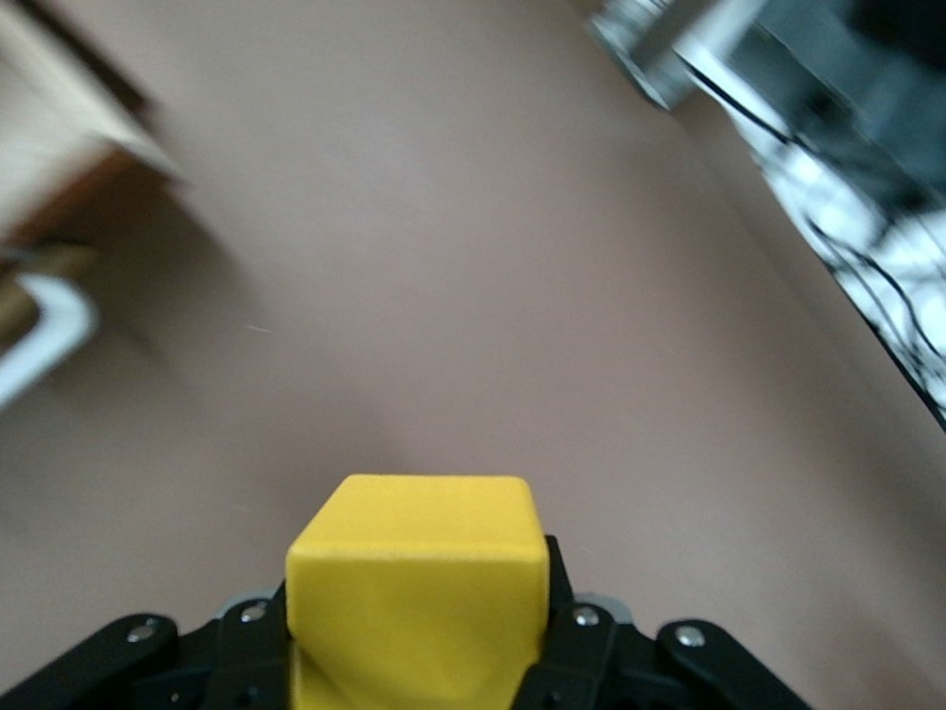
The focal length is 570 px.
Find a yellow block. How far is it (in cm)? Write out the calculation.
Position in the image: (419, 573)
Endpoints: (287, 592), (547, 592)
Size in pixels = 547 - 287 = 260 px
Physical size: about 5.0 cm
Distance from the camera = focal length * physical size / size in pixels = 570 * 5.0 / 260 = 11.0 cm
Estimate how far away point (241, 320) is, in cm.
44.8
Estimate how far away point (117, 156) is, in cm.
28.6
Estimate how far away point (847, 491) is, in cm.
53.2
